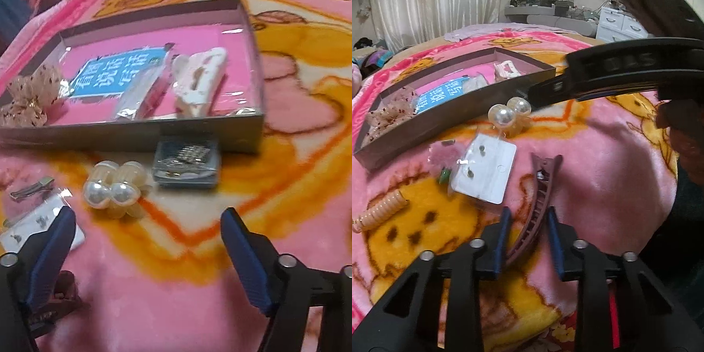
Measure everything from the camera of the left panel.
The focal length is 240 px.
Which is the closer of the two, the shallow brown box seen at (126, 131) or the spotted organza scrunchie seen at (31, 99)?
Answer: the shallow brown box
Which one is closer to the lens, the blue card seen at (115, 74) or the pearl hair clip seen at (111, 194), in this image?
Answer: the pearl hair clip
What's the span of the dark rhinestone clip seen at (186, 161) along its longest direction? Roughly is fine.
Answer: 4 cm
